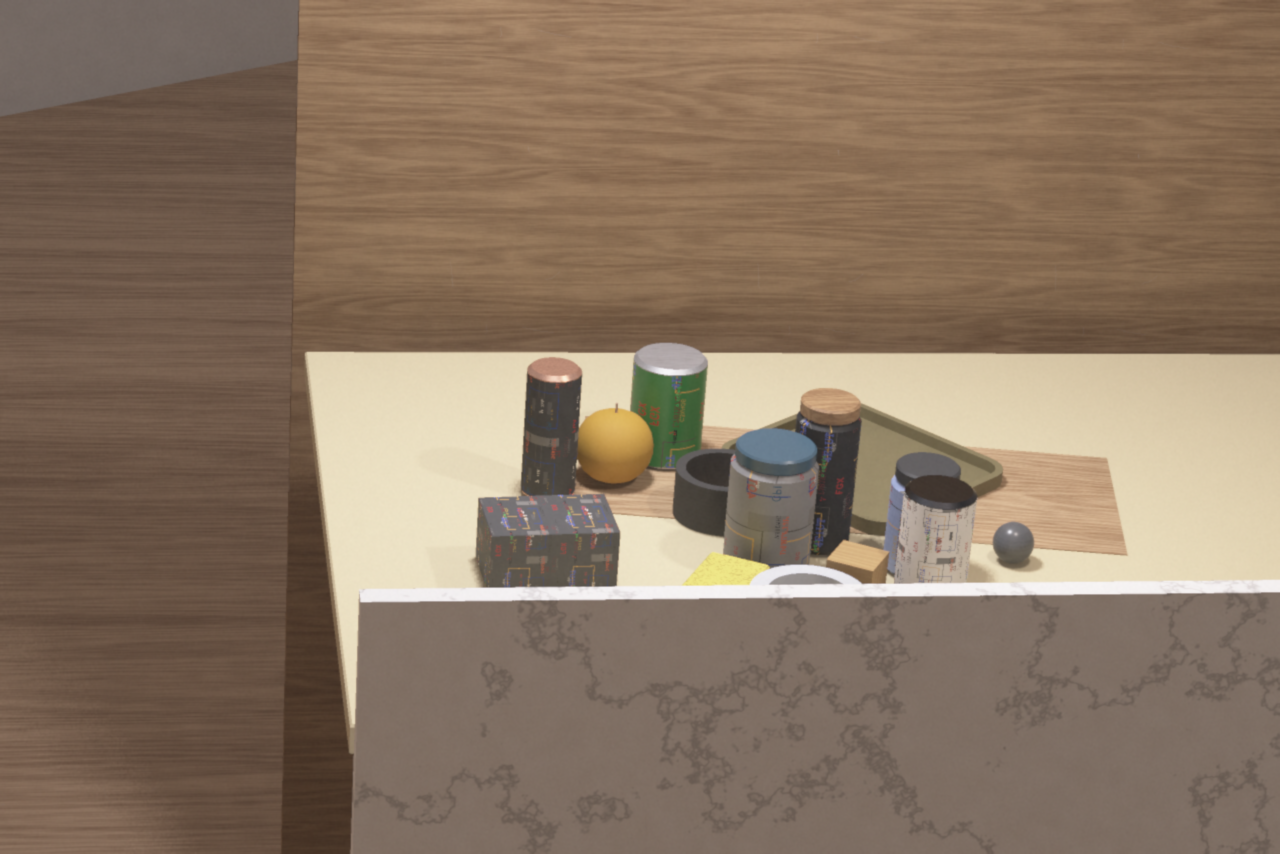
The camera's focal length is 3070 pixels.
In terms of distance to the camera, between pixel (999, 181) and the jar at (834, 461) the larger belongs to pixel (999, 181).
The can at (670, 399) sits 3.01 metres from the camera.
Pixel (640, 190) appears at a camera distance of 3.31 metres.
